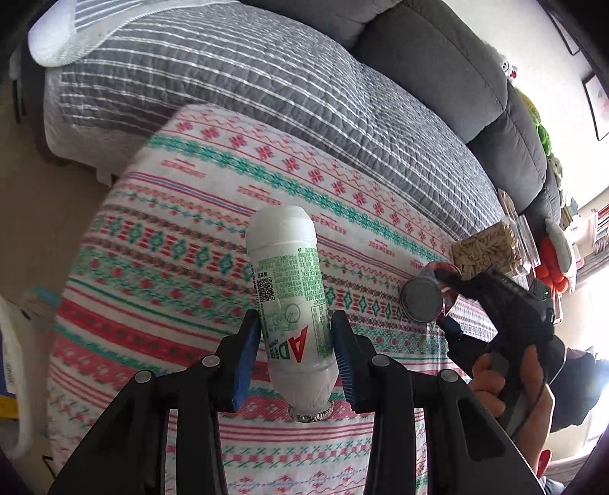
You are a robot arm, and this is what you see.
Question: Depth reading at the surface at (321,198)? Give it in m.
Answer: 0.235

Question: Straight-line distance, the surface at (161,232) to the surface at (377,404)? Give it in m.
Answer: 0.166

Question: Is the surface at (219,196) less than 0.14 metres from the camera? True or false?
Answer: False.

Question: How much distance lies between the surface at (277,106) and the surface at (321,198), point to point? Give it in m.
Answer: 0.131

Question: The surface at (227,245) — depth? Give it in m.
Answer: 0.172

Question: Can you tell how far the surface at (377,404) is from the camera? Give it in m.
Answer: 0.061

